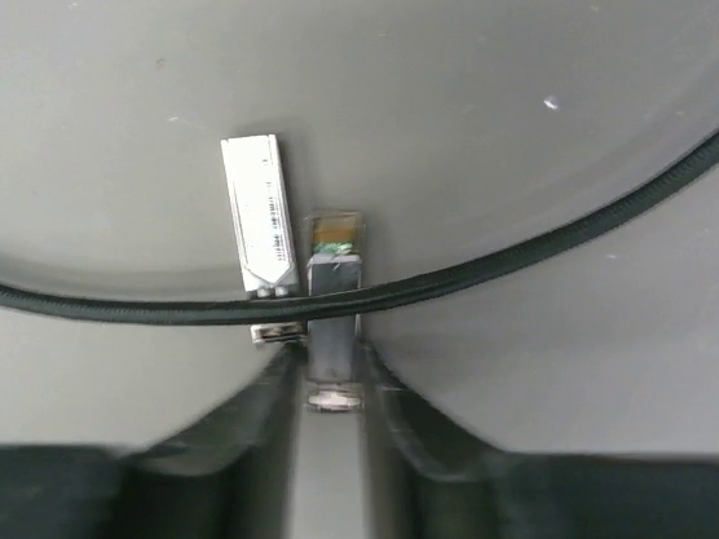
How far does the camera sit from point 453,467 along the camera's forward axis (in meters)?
0.07

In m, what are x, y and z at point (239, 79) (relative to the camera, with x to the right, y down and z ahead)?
(-0.029, -0.045, 0.121)

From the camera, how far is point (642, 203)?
0.13 m

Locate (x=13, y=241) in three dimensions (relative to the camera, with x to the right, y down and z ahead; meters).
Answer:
(-0.092, -0.008, 0.130)

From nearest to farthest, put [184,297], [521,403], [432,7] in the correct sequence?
1. [432,7]
2. [184,297]
3. [521,403]

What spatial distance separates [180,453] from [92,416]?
10.3cm

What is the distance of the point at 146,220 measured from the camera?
13.1 centimetres

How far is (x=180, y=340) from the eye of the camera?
0.474 feet

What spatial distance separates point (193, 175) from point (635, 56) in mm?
113

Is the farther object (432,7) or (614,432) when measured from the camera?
(614,432)

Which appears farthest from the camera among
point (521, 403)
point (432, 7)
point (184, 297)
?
point (521, 403)

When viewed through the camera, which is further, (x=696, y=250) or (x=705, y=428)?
(x=705, y=428)

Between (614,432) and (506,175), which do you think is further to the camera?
(614,432)

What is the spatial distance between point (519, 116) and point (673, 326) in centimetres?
8.3

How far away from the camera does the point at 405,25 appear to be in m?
0.12

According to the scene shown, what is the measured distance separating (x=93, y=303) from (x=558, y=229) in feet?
0.41

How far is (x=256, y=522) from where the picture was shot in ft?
0.19

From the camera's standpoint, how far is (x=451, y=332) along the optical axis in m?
0.15

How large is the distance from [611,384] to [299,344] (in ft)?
0.33

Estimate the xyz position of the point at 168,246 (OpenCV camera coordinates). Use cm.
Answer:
(-5.1, -0.6, 13.4)

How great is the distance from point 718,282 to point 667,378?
34mm

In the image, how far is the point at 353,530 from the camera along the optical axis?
6.97 inches

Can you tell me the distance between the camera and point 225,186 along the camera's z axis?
130mm
